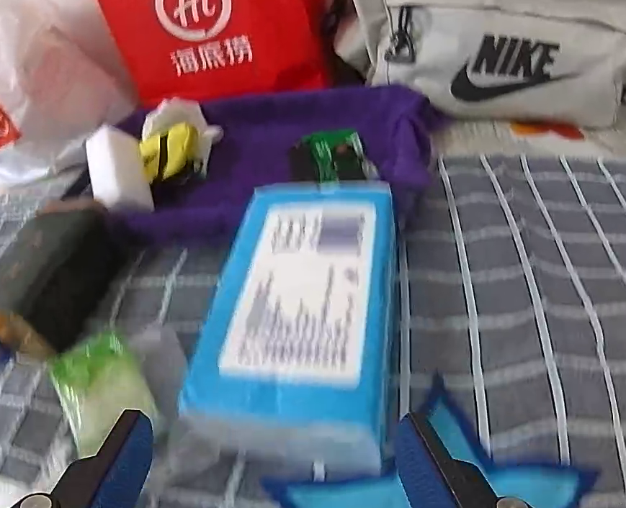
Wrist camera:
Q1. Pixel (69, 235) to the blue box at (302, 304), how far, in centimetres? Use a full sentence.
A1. The segment joining pixel (69, 235) and the blue box at (302, 304) has a length of 19.8 cm.

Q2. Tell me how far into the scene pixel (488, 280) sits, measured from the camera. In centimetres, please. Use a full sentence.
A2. Seen from the camera, pixel (488, 280) lies at a depth of 27.4 cm.

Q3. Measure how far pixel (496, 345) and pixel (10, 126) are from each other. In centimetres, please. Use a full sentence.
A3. The vector from pixel (496, 345) to pixel (10, 126) has a length of 54.3 cm.

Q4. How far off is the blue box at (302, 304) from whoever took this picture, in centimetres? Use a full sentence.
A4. The scene depth at the blue box at (302, 304) is 21.1 cm.

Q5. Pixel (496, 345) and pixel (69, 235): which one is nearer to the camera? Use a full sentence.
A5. Between pixel (69, 235) and pixel (496, 345), the nearer to the camera turns out to be pixel (496, 345).

